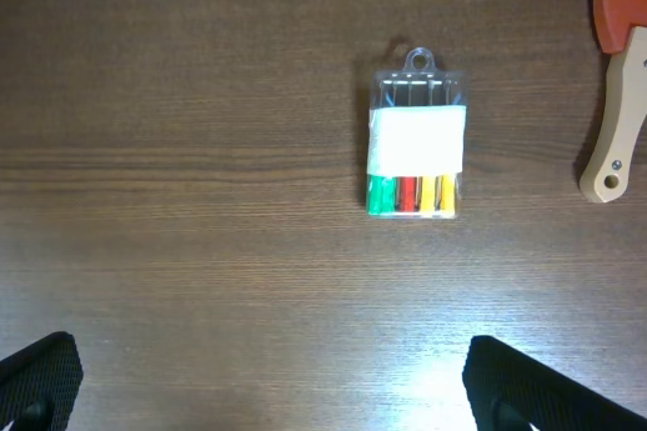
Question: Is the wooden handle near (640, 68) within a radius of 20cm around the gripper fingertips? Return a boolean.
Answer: False

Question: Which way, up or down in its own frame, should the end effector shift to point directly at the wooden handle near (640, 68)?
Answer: Up

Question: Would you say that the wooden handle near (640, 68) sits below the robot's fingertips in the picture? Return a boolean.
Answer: False

